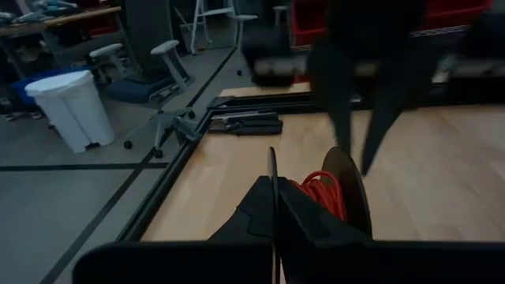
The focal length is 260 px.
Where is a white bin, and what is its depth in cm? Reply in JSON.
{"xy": [64, 93], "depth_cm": 190.9}
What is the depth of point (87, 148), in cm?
223.7
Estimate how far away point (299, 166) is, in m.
0.420
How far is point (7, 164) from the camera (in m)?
2.213
